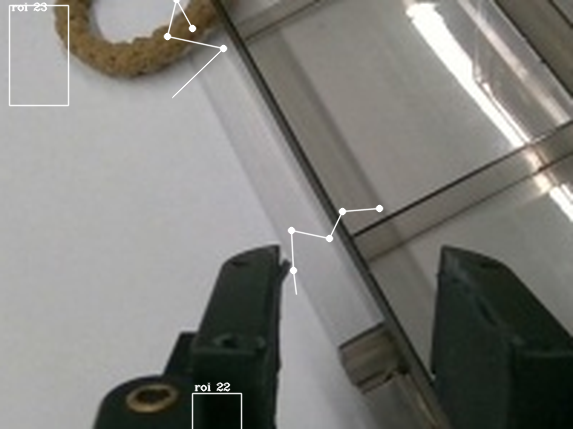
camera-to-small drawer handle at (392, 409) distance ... 129 mm
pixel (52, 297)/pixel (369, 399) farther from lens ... Pixel (52, 297)
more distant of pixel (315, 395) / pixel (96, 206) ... Pixel (96, 206)
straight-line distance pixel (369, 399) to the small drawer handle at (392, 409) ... 5 mm
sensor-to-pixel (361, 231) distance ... 146 mm
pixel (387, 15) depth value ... 170 mm
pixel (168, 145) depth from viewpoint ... 167 mm
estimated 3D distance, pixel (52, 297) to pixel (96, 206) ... 26 mm
